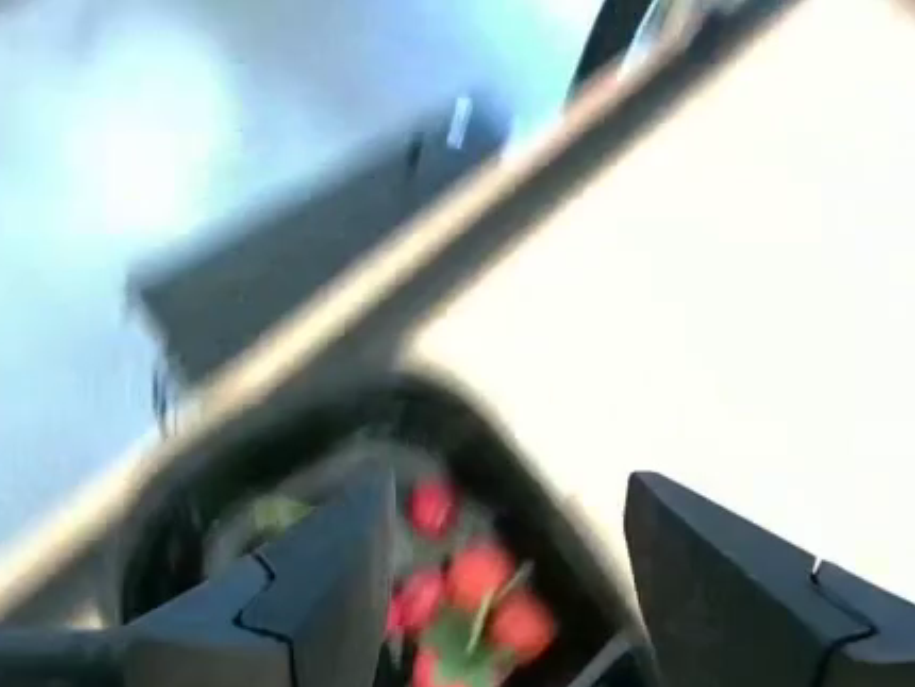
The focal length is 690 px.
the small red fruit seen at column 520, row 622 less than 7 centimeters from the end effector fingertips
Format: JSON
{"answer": false}
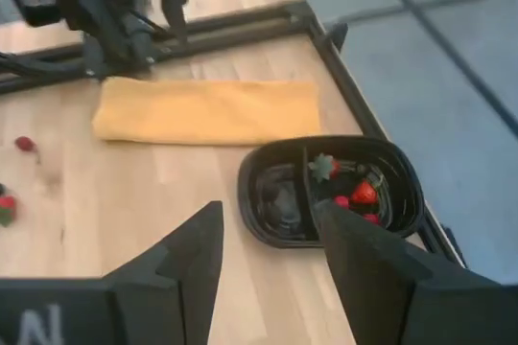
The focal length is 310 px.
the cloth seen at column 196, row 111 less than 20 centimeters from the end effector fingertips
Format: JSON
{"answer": false}
